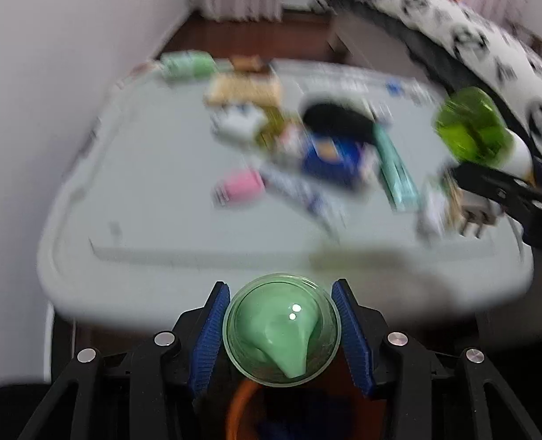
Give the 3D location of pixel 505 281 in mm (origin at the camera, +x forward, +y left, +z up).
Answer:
(239, -291, -77)

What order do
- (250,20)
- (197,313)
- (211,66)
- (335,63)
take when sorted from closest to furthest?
(197,313)
(211,66)
(335,63)
(250,20)

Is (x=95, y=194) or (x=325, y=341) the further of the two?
(x=95, y=194)

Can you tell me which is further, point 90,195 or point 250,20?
point 250,20

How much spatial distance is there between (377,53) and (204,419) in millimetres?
1250

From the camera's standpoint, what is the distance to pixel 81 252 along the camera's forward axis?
235 millimetres

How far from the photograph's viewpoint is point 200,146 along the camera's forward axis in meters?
0.33

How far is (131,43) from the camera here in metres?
0.79

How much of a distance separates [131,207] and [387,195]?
11.45 inches

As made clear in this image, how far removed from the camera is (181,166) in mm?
305

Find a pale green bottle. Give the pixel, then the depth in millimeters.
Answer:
[283,329], 100 millimeters

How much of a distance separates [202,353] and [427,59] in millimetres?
706

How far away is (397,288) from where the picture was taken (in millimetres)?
236

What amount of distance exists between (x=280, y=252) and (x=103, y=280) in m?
0.18

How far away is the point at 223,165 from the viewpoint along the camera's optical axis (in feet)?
1.02

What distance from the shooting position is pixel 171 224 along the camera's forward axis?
10.33 inches

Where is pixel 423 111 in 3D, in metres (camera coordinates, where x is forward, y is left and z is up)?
(0.417, -0.280, 0.203)

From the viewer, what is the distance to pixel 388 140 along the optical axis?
0.33 metres
